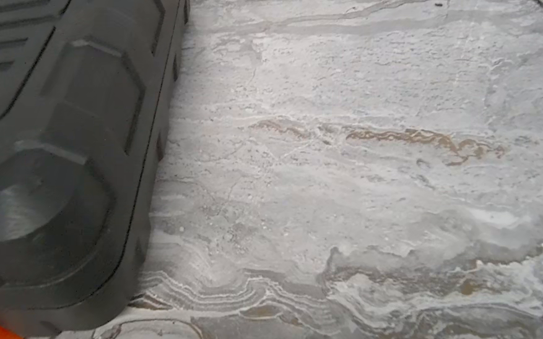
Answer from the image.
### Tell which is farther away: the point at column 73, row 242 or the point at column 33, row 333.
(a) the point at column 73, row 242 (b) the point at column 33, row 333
b

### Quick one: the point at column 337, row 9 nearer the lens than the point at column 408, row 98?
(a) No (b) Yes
a

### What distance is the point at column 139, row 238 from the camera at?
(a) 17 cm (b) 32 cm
a

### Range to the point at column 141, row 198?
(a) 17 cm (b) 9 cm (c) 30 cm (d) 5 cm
a

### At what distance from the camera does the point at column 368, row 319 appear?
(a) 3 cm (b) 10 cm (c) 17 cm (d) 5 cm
c

